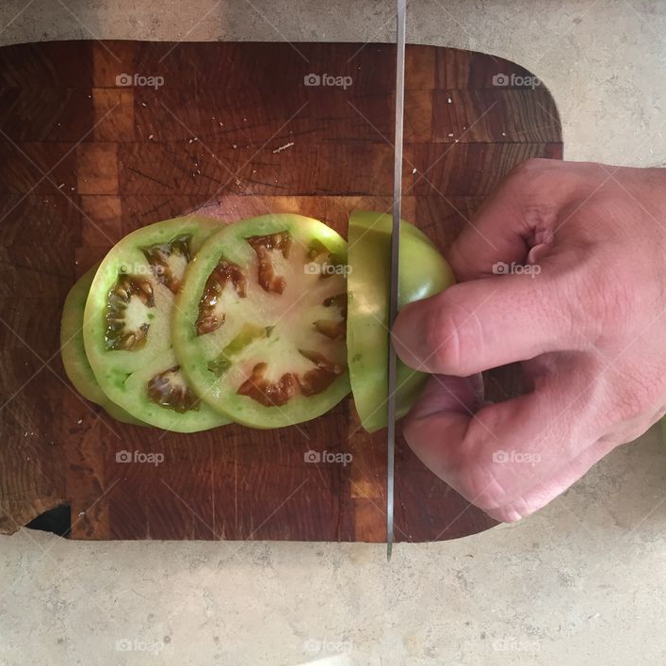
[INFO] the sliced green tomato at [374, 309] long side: 8.3 centimeters
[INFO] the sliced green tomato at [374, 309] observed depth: 40.1 centimeters
